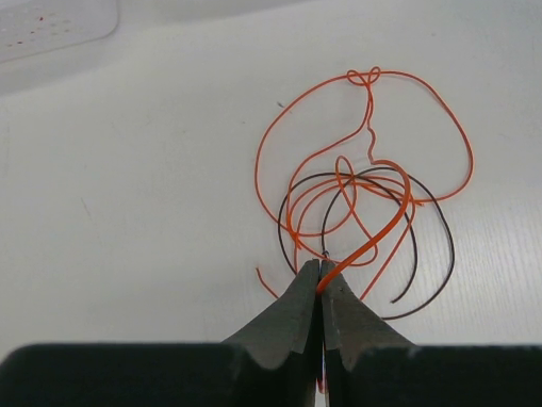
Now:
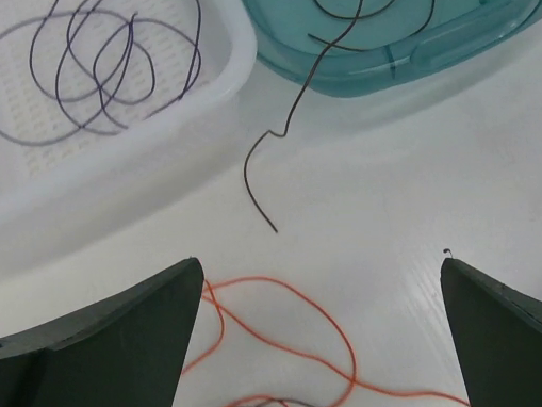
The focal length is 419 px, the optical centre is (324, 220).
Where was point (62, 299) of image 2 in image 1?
[218, 50]
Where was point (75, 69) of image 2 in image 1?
out of view
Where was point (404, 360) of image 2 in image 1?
[517, 176]
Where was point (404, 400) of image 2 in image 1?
[507, 208]
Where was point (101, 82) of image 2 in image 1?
out of view
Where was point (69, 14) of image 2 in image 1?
out of view
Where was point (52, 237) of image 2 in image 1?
out of view
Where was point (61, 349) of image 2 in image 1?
on the gripper
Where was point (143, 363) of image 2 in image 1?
on the gripper
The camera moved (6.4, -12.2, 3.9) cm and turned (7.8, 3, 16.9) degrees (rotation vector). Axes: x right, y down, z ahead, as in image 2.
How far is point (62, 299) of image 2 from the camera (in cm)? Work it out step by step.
Same point in image 1: (218, 50)
Lens distortion: small
Corrected for the turn = (218, 50) rotated by (-7.8, -3, -16.9) degrees = (163, 150)
Parallax in y = 150 − 299 = -149 px
Pixels from centre = 150 − 220 = -70 px
Depth = (focal length × move down − pixels from centre × move ahead) ÷ parallax = (419 × (-12.2) − (-70) × 3.9) ÷ (-149) = (-5111.8 − (-273)) ÷ (-149) = -4838.8 ÷ (-149) = 32.5 cm
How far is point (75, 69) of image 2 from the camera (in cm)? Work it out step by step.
Same point in image 1: out of view, so can't triangulate
Estimated depth ≈ 35.8 cm
